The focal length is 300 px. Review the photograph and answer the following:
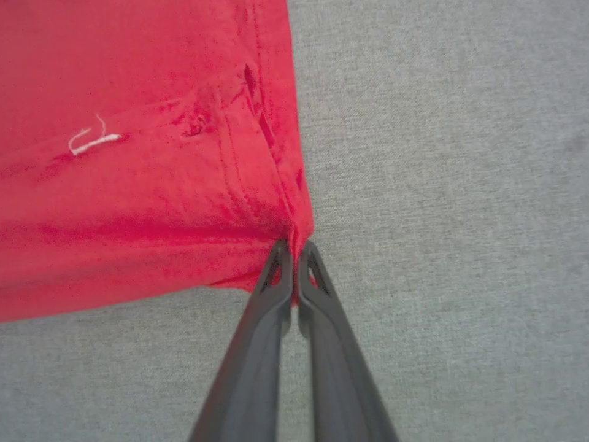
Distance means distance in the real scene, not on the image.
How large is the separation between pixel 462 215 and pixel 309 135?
3.06 inches

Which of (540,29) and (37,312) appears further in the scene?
(540,29)

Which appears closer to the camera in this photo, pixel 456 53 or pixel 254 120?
pixel 254 120

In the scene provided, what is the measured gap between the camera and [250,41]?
0.147m

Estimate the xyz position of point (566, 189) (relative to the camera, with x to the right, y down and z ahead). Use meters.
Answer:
(0.124, -0.014, 0.139)

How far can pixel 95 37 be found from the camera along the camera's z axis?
0.503 ft

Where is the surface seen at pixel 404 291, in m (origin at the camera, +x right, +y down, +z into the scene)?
(0.047, 0.030, 0.132)

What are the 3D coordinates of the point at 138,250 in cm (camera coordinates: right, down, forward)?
(-6.7, 1.3, 12.8)

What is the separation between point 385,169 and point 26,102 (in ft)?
0.609

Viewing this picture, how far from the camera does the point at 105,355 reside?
0.441 ft

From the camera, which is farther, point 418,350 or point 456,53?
point 456,53

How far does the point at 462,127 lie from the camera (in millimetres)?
144

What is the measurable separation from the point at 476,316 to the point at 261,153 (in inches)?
4.45

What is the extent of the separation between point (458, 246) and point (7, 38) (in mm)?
260

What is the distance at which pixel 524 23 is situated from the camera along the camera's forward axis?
0.157 meters

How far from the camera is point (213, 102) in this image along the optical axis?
135 mm

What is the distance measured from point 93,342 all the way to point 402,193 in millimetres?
157

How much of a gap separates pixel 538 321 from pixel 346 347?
0.381 feet

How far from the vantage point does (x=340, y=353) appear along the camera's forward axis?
0.064 metres

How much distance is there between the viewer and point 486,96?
14.7 centimetres

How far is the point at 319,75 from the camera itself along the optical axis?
14.9cm
